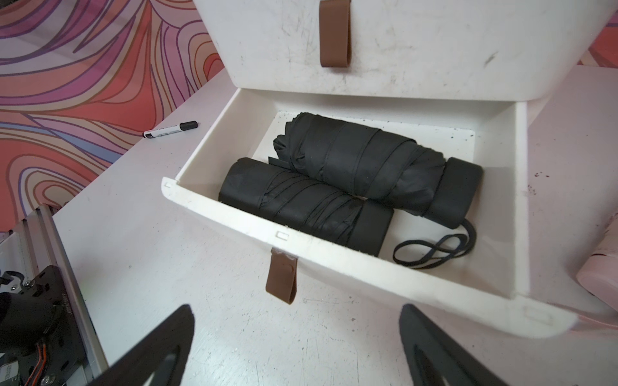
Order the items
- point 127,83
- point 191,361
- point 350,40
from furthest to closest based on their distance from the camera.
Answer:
1. point 127,83
2. point 191,361
3. point 350,40

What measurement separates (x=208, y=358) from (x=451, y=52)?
0.342 meters

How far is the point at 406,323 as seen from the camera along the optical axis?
3.55 inches

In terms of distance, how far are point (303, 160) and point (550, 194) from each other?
0.289 m

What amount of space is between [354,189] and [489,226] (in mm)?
93

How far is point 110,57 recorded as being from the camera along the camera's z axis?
1.617 ft

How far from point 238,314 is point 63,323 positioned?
264mm

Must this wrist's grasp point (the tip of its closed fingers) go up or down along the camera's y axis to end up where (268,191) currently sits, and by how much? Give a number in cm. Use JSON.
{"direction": "up", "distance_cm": 5.1}

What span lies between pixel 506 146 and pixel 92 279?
53.3 cm

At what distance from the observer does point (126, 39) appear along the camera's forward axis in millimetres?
501

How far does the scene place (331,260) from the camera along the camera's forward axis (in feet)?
0.403

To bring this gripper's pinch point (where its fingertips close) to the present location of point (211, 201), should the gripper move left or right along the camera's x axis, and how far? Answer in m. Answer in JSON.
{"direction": "left", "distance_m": 0.068}

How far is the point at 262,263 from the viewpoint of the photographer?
290 mm

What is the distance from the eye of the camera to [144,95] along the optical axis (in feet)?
1.860

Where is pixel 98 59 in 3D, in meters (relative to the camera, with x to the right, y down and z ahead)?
(-0.443, -0.275, 0.479)

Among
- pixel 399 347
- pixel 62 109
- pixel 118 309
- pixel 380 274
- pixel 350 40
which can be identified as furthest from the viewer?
pixel 62 109

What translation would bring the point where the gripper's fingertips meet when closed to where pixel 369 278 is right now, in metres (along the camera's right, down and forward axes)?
(0.037, -0.009, 0.018)

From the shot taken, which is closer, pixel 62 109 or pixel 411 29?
pixel 411 29

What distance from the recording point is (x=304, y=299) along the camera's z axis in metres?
0.254

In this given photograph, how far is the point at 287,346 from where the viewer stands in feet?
0.767

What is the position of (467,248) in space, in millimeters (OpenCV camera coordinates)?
(122, 37, 156)

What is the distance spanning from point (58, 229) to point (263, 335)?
491 millimetres

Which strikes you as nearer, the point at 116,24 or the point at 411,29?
the point at 411,29

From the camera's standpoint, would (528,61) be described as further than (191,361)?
No

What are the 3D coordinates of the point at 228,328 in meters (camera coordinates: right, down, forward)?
(-0.083, 0.151, 0.258)

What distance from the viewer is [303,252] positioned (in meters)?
0.130

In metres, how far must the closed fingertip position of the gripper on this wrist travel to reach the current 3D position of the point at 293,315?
0.173
